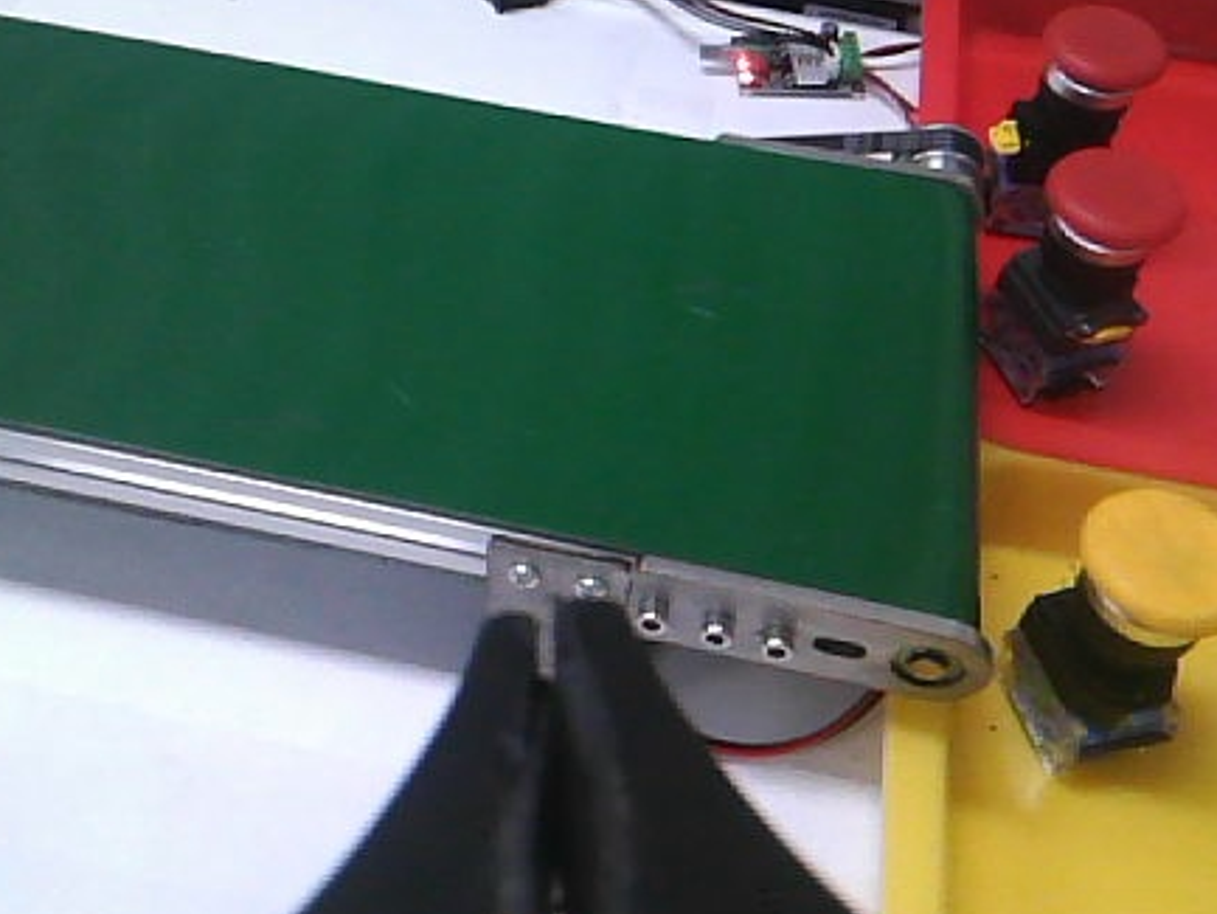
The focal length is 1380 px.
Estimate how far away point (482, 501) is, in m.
0.319
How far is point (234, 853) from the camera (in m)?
0.334
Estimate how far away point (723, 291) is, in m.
0.367
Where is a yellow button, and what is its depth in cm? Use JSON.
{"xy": [1170, 566], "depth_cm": 30.5}
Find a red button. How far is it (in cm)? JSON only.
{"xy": [1100, 46], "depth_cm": 42.7}
